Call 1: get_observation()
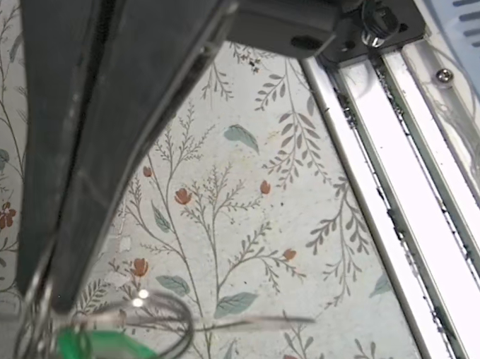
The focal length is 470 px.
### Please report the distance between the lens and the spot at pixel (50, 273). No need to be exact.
8 cm from the camera.

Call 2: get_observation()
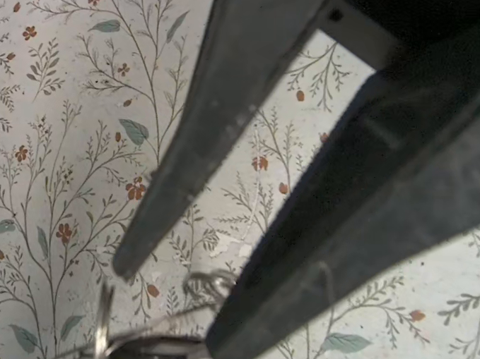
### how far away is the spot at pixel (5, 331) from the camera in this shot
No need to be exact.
It's 40 cm away.

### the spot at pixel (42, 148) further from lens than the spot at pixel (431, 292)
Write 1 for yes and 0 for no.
1

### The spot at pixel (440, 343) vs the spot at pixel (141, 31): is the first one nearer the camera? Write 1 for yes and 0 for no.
1

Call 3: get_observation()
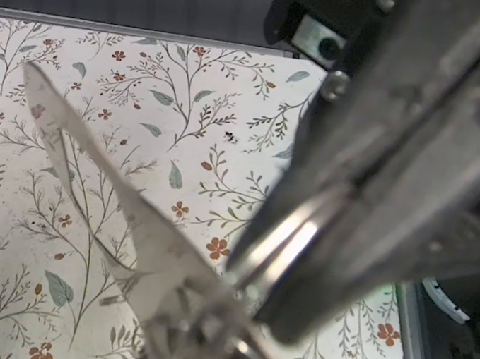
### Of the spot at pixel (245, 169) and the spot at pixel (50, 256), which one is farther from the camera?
That's the spot at pixel (245, 169).

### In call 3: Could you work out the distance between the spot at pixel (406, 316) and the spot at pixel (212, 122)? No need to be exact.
Approximately 22 cm.

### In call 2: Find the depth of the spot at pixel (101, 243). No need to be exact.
40 cm from the camera.

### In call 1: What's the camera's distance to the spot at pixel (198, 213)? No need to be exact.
I'd estimate 35 cm.

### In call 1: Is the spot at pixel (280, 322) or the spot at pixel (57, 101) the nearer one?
The spot at pixel (57, 101), by the look of it.

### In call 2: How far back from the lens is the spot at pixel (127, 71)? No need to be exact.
I'd estimate 44 cm.

